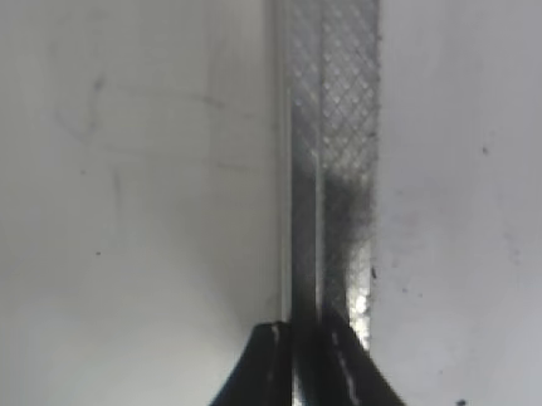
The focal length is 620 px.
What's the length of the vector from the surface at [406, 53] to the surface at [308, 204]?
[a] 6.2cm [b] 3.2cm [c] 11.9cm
[b]
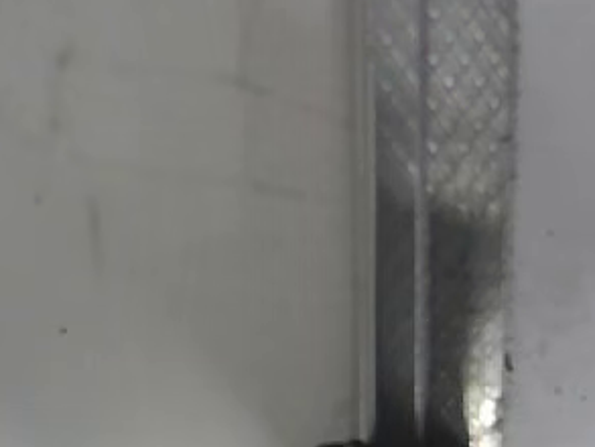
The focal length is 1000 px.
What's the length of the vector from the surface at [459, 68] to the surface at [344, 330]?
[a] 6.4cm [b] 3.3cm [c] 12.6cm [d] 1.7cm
[b]
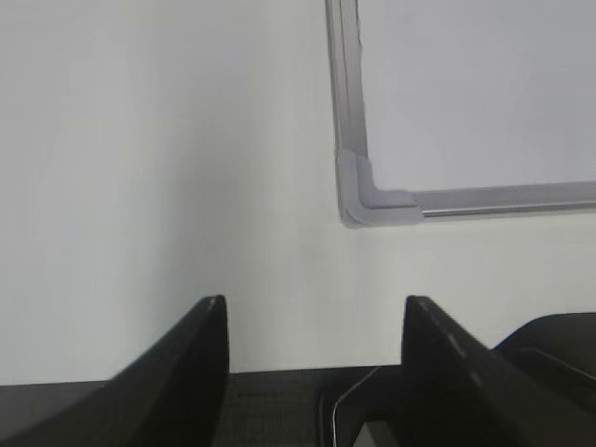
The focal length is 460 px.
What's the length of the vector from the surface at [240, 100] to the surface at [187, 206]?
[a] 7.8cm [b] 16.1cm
[a]
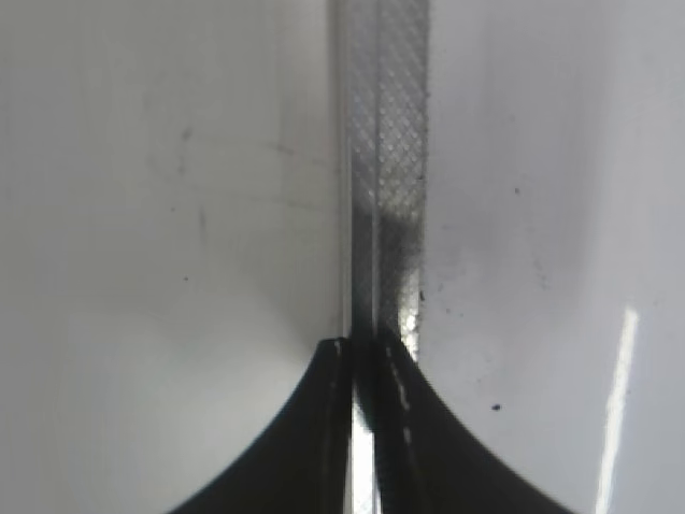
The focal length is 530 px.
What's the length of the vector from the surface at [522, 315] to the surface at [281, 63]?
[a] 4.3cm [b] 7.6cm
[b]
